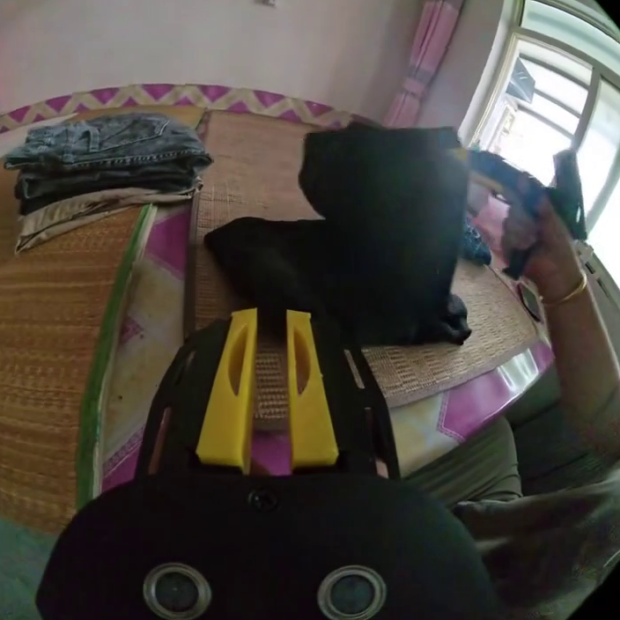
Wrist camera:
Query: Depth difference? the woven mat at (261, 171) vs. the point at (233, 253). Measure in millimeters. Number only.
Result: 296
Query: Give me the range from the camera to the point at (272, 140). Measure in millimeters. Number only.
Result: 949
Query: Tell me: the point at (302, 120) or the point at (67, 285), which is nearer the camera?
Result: point at (67, 285)
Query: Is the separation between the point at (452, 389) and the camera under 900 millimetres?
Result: yes
